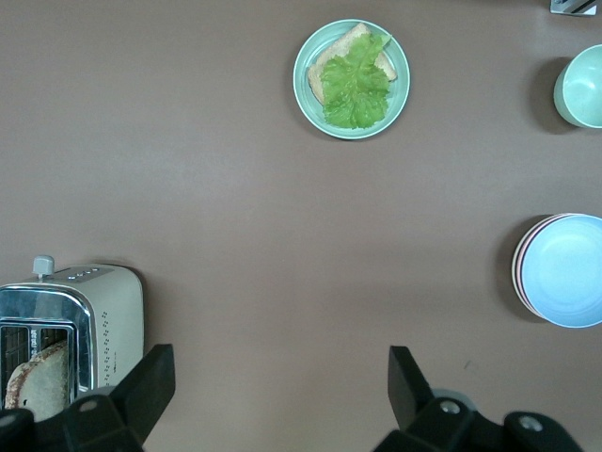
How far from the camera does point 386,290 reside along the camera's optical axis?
0.673 m

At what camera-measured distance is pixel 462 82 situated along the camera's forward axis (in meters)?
0.647

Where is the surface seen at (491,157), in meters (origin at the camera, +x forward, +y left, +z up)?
(0.659, -0.341, 0.131)

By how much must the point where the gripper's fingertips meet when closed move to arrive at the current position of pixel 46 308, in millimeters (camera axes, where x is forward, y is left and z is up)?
(313, 330, -41)

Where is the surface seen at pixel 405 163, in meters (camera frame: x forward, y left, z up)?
(0.655, -0.183, 0.120)

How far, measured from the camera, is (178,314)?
2.184 ft

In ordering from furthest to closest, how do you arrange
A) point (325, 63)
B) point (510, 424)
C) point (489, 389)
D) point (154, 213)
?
point (489, 389), point (154, 213), point (325, 63), point (510, 424)

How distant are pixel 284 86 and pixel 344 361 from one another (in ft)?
1.678

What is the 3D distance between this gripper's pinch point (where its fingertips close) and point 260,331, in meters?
0.528

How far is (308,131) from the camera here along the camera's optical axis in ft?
2.119

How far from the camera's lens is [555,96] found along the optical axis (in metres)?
0.636

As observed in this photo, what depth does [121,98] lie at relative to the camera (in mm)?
633

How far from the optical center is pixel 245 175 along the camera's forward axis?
64.9 cm

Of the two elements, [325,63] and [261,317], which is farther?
[261,317]

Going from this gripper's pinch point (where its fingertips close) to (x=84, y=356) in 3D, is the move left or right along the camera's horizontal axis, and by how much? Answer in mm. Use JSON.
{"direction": "left", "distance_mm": 283}

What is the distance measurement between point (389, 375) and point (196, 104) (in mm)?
605

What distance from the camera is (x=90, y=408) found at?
0.348ft

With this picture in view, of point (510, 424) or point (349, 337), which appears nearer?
point (510, 424)

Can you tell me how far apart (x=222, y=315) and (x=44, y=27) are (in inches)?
23.03

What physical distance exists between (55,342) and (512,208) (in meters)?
0.773

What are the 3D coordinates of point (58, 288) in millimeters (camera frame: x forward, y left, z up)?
(482, 327, -78)

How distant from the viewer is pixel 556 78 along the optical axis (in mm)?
650

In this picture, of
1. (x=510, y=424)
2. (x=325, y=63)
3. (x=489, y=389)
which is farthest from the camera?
(x=489, y=389)

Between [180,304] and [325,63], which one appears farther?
[180,304]

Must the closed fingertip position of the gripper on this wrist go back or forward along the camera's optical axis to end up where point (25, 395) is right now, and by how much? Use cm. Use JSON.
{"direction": "forward", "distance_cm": 28.1}

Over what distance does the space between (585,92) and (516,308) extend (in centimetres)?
40.2

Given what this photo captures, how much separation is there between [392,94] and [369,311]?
38.9 cm
